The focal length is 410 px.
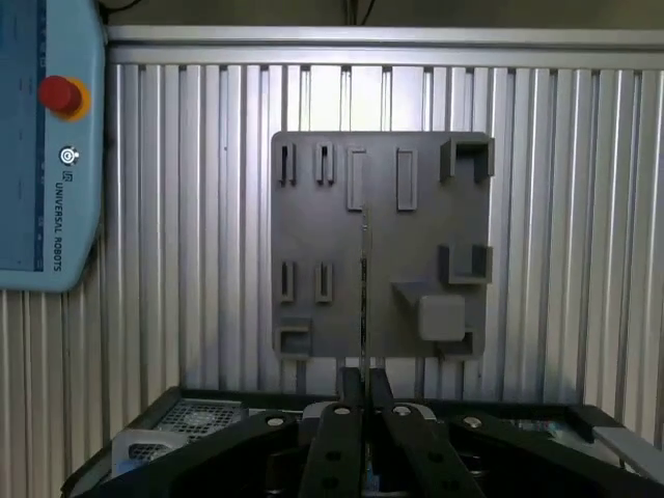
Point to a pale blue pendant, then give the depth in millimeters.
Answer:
(47,145), 361 millimeters

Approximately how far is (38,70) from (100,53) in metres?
0.058

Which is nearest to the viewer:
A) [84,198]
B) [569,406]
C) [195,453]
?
[195,453]

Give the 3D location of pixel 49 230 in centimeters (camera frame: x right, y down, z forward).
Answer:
(-25.5, -2.1, 36.5)

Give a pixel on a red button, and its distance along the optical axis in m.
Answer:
(58, 95), 0.345 m

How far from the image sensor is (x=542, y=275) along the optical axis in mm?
398

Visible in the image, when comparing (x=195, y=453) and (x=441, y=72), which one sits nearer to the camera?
(x=195, y=453)

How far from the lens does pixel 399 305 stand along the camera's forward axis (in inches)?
15.52

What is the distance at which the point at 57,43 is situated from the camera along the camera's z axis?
0.355m

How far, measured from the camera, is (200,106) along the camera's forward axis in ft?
1.298

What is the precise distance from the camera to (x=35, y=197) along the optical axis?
0.368m

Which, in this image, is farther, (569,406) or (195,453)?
(569,406)

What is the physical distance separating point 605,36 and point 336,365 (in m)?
0.408

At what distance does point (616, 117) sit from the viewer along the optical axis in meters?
0.392

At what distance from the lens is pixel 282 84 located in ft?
1.296

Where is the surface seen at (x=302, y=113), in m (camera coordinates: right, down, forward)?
(-0.028, -0.136, 0.396)

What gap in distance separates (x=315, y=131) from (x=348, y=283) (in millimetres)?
149

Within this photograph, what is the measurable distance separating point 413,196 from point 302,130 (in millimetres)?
124

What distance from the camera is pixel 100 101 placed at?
0.360 meters
